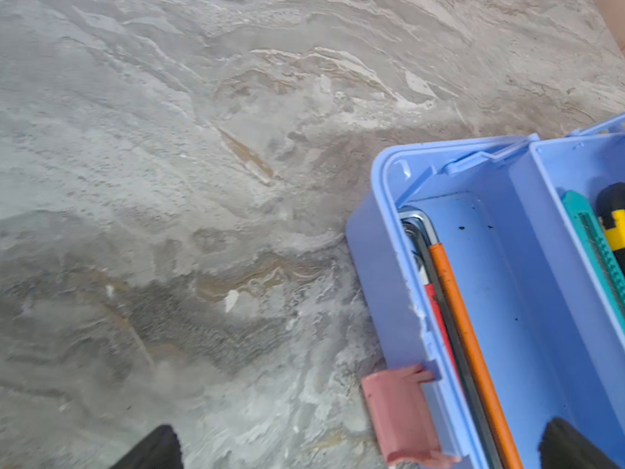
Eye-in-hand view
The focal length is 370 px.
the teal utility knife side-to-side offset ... Right: 149 millimetres
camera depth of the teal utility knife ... 245 millimetres
